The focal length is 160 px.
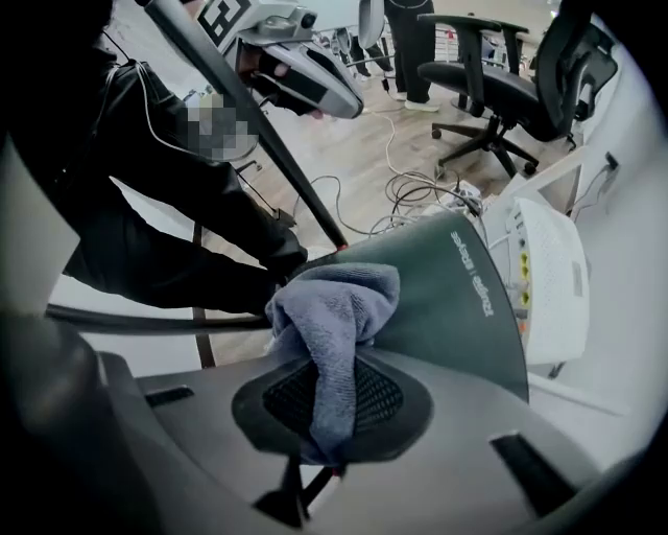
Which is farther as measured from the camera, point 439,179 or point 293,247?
point 439,179

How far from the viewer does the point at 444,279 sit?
104mm

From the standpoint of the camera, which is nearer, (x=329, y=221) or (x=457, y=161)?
(x=329, y=221)

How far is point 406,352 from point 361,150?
1065 mm

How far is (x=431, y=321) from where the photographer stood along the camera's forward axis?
0.327ft

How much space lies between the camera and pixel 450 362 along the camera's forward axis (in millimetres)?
88

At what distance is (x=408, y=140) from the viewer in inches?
29.70

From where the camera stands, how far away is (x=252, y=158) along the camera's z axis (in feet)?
4.198

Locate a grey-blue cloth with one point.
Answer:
(334, 315)

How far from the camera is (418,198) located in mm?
611

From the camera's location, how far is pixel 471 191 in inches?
15.26

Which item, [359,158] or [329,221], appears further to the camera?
[359,158]

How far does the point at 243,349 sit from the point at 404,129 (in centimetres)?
158.7

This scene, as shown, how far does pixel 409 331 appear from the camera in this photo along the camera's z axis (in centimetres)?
10.2

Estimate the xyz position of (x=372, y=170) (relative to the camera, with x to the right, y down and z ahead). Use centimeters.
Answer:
(18.0, -51.2, 74.3)

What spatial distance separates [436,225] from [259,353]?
75.2 centimetres

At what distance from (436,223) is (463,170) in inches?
32.88

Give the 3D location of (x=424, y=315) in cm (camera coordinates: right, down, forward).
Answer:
(6.2, 3.4, 10.2)
